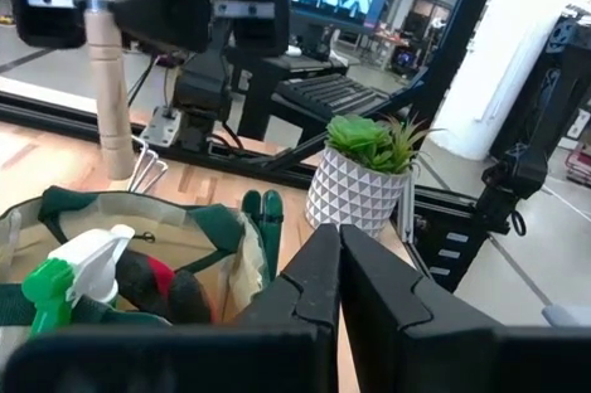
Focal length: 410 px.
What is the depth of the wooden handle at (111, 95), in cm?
21.7
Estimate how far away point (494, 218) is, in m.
0.79
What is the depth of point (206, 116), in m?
0.66
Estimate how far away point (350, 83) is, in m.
1.22
